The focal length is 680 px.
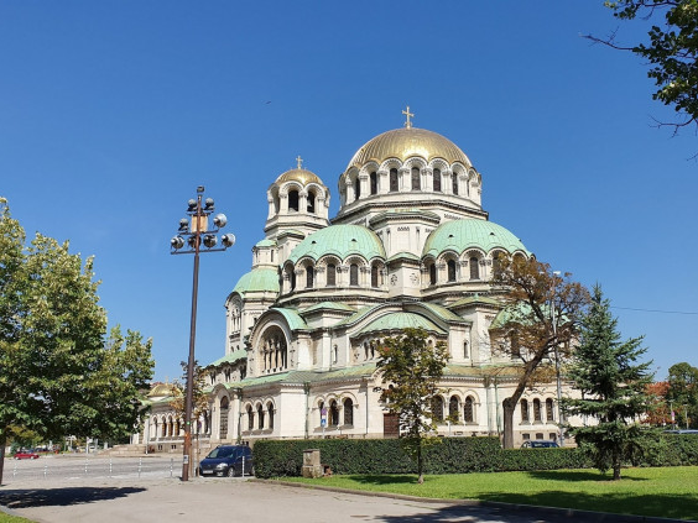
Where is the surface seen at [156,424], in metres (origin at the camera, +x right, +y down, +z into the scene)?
(-19.49, 16.56, 69.52)

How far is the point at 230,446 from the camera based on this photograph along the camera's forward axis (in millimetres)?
31023

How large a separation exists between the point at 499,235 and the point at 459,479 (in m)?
31.1

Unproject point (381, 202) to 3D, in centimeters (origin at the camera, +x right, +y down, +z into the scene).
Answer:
(275, -497, 5682)

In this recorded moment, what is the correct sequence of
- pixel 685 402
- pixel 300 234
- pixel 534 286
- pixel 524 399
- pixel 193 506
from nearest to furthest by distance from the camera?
pixel 193 506 → pixel 534 286 → pixel 524 399 → pixel 300 234 → pixel 685 402

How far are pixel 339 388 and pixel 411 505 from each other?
2793 centimetres

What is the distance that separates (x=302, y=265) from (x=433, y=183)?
43.9ft

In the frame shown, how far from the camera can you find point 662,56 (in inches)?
424

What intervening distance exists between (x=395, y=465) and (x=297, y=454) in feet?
12.5

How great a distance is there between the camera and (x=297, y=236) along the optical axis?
6439cm

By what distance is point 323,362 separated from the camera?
4922 cm

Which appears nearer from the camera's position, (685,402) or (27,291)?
(27,291)

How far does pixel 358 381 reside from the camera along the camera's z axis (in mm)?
43999

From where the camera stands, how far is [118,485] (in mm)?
26755

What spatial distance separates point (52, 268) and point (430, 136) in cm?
4396

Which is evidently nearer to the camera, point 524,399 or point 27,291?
point 27,291

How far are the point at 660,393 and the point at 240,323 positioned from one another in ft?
153

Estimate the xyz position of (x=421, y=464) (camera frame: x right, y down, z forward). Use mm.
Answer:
(2423, 6782, 22696)

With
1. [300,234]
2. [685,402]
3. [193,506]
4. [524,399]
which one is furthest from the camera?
[685,402]

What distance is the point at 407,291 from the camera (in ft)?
171

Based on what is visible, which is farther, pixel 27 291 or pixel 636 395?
pixel 636 395

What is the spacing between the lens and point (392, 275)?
174 feet

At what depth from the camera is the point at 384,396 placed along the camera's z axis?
80.7ft
